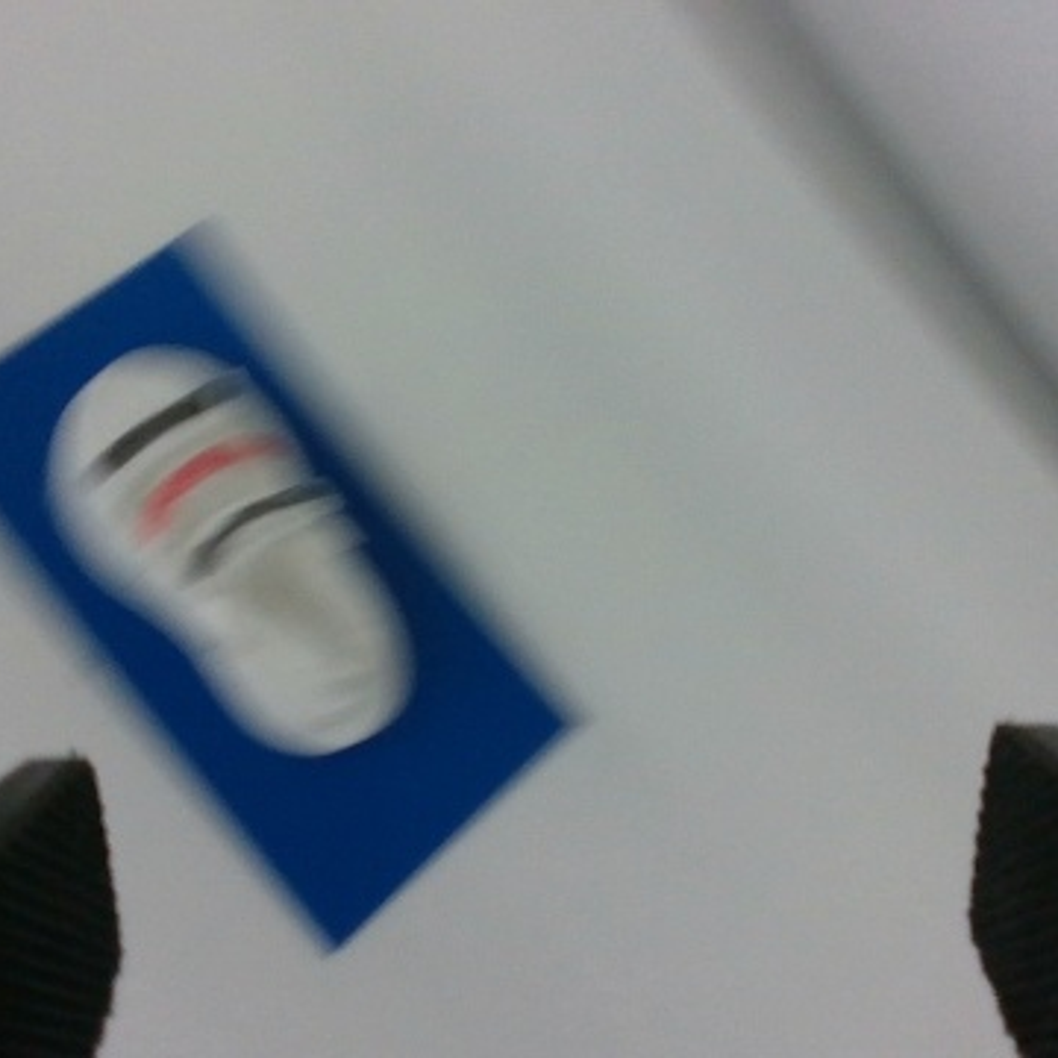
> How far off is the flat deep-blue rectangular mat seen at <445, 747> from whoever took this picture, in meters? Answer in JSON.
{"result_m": 0.385}
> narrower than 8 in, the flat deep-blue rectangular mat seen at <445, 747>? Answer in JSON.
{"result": true}
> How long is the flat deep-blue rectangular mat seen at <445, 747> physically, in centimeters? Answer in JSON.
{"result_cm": 18.6}
